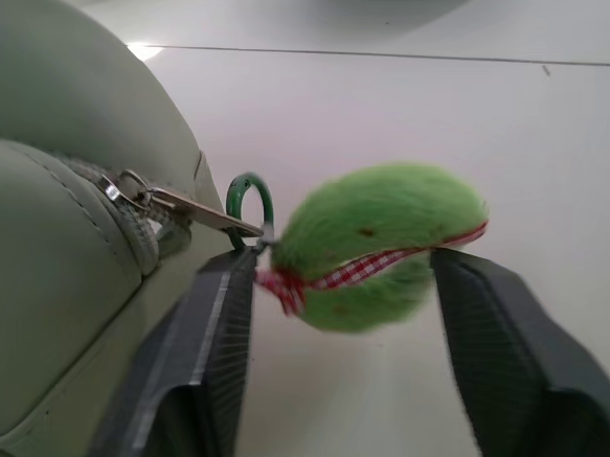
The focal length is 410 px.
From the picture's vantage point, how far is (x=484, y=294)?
0.073 m

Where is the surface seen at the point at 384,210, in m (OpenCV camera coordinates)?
(0.018, -0.004, 0.092)

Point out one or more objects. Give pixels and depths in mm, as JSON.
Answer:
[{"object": "single green plush keychain", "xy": [374, 245], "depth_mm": 97}]

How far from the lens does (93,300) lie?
8.8 centimetres

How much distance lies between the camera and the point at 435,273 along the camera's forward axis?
3.79 inches

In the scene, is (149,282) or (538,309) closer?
(538,309)

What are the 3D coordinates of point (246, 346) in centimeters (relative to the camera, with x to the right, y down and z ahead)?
(-1.1, 2.3, 7.8)

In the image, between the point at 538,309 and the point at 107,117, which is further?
the point at 107,117

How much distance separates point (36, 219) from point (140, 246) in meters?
0.021

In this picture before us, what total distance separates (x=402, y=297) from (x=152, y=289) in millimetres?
62

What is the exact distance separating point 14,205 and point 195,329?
4.3 cm

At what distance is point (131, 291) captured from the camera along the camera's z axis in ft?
0.308

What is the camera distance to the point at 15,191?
75mm

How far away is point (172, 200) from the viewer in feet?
0.314

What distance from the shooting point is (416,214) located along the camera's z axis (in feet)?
0.300

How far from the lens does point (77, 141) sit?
0.298ft
